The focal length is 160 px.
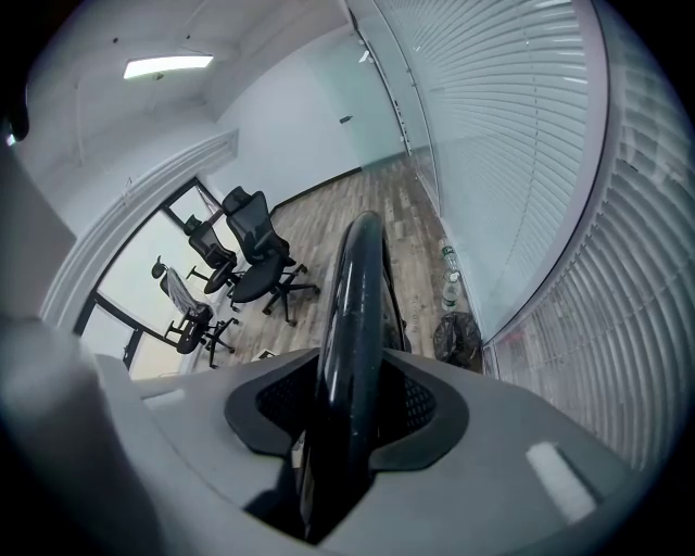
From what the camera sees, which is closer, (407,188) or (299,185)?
(407,188)

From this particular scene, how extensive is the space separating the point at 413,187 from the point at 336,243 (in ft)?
4.270

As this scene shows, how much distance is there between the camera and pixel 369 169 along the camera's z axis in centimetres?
292.7

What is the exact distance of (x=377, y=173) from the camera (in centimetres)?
266.9

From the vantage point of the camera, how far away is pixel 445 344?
0.709 metres

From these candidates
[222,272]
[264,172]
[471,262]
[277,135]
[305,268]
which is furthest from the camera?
[264,172]

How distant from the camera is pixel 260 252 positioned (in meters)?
1.482

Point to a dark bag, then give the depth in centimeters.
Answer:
(458, 337), 69.5 centimeters

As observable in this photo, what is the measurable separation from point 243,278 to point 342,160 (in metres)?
2.953

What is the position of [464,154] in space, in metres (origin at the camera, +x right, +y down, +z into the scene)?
(0.518, -0.517, 0.510)

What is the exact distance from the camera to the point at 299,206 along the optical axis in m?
3.272

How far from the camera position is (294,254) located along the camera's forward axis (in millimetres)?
2143

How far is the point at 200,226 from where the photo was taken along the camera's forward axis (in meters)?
1.677

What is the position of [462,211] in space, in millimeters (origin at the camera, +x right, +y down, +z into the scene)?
(693, -373, 797)

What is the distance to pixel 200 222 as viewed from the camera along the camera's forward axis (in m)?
1.655

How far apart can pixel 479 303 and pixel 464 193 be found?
0.619 metres

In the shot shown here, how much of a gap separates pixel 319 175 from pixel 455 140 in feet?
10.718

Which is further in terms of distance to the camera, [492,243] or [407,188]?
[407,188]
